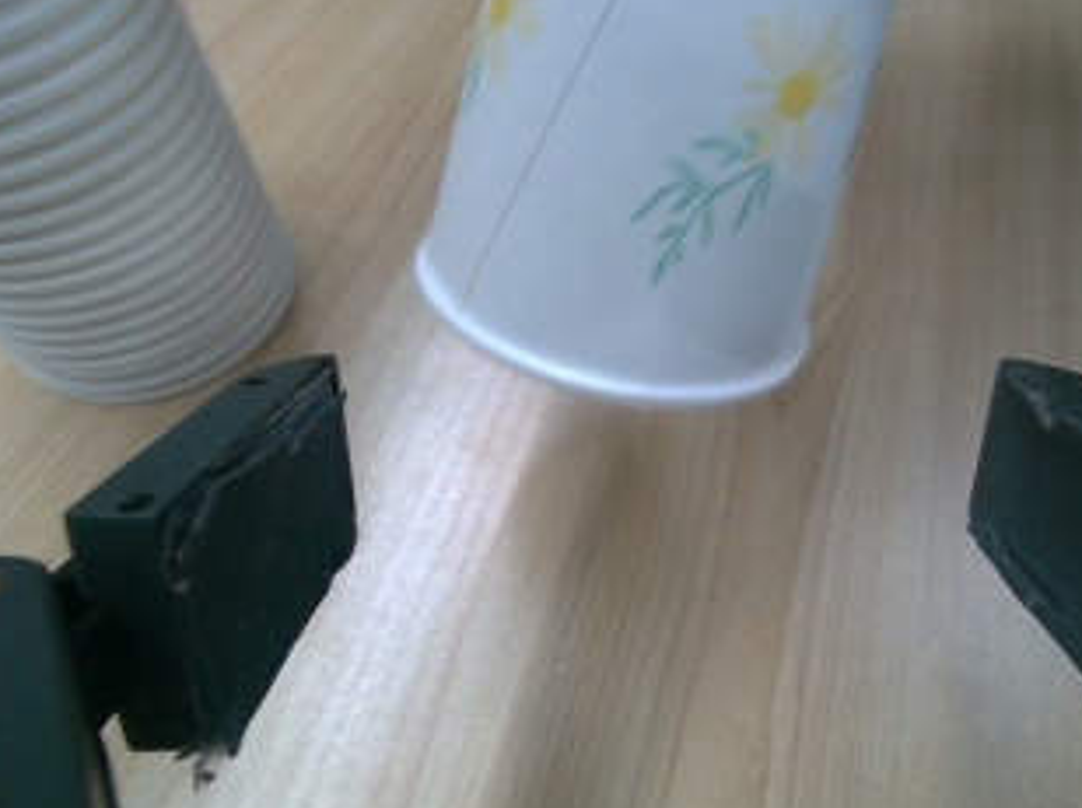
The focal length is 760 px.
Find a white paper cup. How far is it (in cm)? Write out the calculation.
Position in the image: (625, 253)
Endpoints: (460, 119), (834, 213)
Apparent size = √((834 - 460)² + (213 - 119)²) = 386 px
True size ≈ 6.0 cm
Depth = focal length · true size / apparent size = 760 · 6.0 / 386 = 11.8 cm
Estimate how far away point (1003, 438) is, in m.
0.08
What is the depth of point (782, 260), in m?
0.12
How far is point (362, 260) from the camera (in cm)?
21.3
